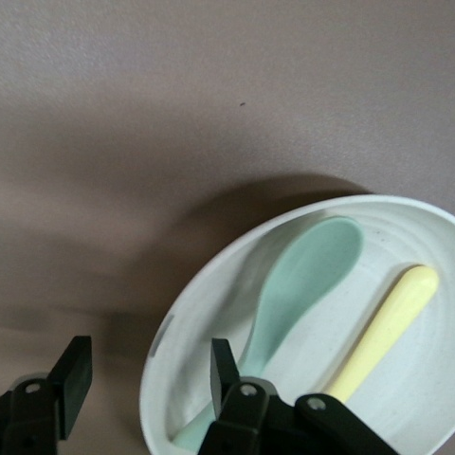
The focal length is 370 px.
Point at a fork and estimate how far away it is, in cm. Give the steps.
Pixel: (386, 327)
Opposite edges: (369, 323), (395, 343)
Span in pixels = sqrt((395 - 369)^2 + (343 - 323)^2) = 33 px
Actual span: about 1.9 cm
Distance = focal length * actual span / span in pixels = 370 * 1.9 / 33 = 21.3 cm
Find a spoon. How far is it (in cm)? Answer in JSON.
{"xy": [298, 281], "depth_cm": 17.7}
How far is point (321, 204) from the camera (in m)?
0.16
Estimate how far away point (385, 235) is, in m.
0.19
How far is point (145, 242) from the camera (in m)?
0.17
